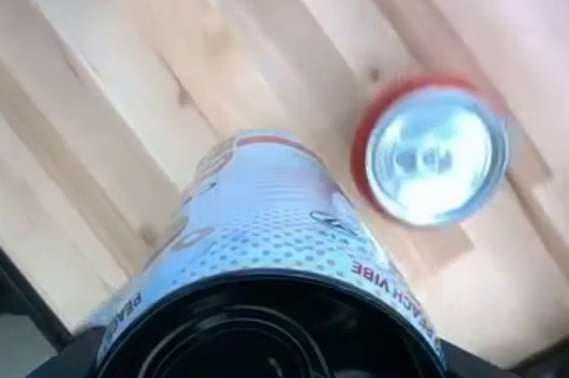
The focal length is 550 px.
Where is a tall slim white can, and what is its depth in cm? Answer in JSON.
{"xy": [256, 270], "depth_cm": 7.5}
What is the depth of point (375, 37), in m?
0.32
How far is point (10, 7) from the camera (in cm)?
35.8
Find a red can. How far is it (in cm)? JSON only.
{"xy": [434, 153], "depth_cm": 21.6}
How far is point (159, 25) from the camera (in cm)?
34.1
